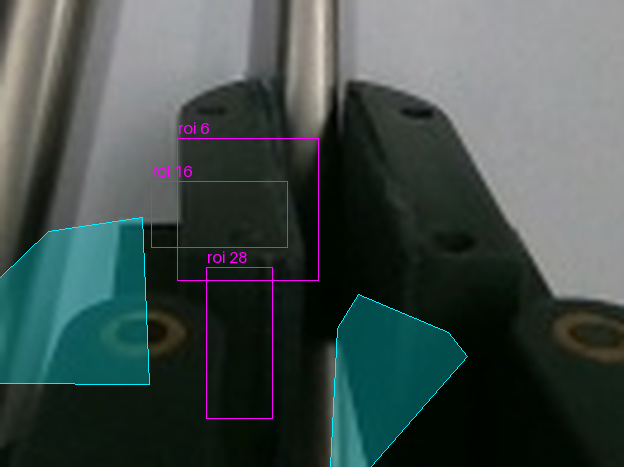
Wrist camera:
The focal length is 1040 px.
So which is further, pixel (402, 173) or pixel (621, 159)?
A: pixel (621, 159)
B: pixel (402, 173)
A: pixel (621, 159)
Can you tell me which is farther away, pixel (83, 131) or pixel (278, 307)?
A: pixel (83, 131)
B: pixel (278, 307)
A: pixel (83, 131)
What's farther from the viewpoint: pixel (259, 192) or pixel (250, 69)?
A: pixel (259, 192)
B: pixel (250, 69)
B: pixel (250, 69)
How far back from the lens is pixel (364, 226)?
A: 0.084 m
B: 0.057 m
A: 0.084 m
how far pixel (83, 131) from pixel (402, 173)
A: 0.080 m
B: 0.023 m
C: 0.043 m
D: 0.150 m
C: 0.043 m
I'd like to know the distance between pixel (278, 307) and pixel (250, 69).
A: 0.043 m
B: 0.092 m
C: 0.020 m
A: 0.043 m
